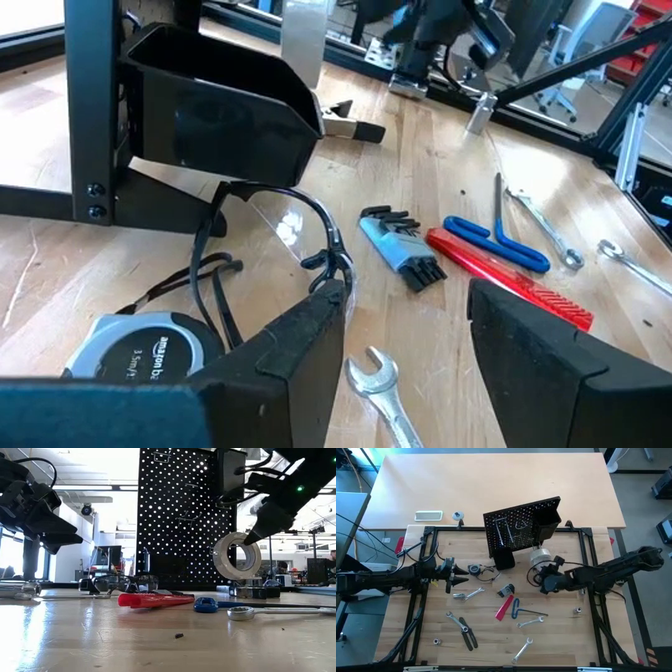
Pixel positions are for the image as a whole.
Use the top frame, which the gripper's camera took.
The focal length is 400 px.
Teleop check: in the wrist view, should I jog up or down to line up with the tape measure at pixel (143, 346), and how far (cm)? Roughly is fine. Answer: 5cm down
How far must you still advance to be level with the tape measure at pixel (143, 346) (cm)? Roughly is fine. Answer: 4cm
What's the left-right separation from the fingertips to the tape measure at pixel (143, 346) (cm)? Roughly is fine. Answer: 11cm left
